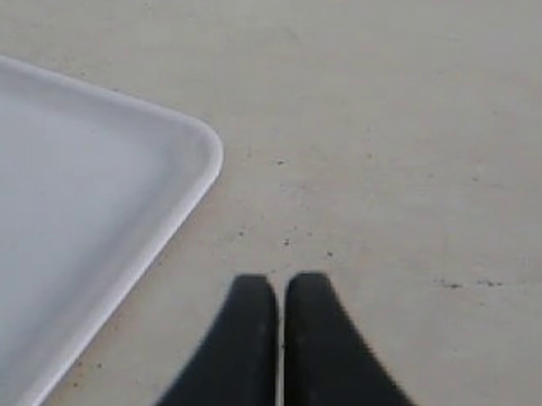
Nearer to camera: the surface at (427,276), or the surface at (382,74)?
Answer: surface at (427,276)
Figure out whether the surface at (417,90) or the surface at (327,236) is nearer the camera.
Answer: surface at (327,236)
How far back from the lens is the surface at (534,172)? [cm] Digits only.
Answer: 40.2
